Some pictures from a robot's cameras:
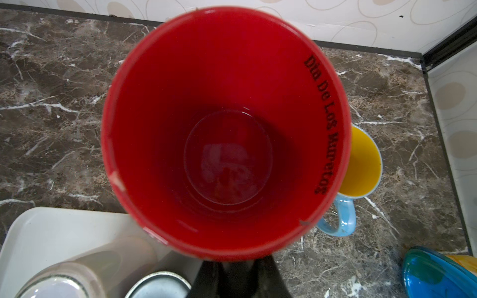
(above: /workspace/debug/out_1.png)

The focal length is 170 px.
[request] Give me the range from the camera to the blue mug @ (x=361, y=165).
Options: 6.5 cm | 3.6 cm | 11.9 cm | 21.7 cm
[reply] 21.7 cm
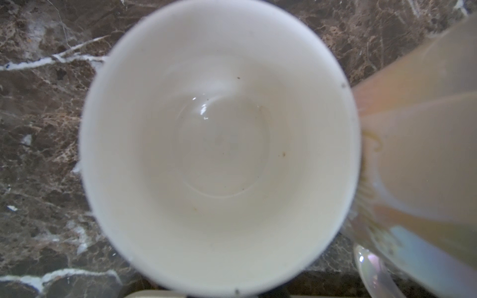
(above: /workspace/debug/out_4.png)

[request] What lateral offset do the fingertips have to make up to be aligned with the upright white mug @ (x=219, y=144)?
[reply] left: 1.1 cm
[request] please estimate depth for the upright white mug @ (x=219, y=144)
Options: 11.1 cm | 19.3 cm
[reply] 11.1 cm
